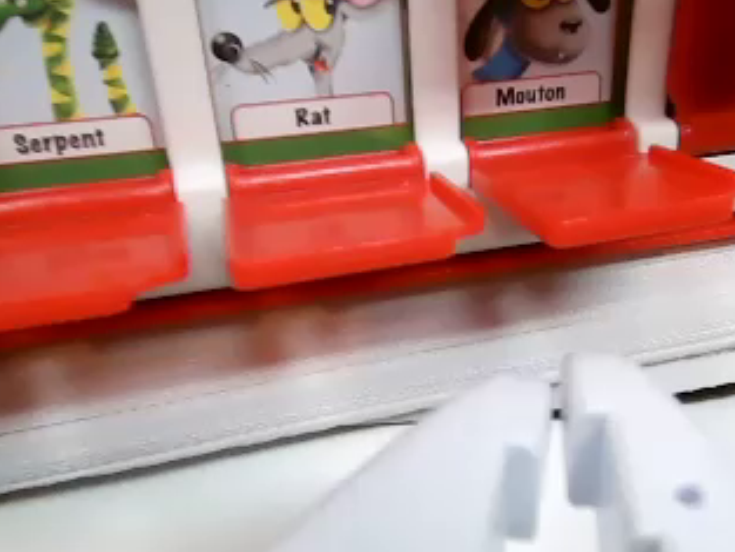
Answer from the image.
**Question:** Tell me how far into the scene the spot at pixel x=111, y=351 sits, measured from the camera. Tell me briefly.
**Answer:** Depth: 118 mm.

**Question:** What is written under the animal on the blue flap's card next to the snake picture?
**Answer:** The flap is red, not blue; it says Rat

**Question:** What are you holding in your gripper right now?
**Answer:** Nothing

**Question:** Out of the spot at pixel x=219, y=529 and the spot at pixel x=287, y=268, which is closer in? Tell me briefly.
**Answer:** The spot at pixel x=287, y=268.

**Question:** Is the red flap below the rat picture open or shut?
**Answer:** Open

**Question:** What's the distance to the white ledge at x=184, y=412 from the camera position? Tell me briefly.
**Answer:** 120 mm or so.

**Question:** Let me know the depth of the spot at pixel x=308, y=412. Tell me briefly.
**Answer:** Approximately 123 mm.

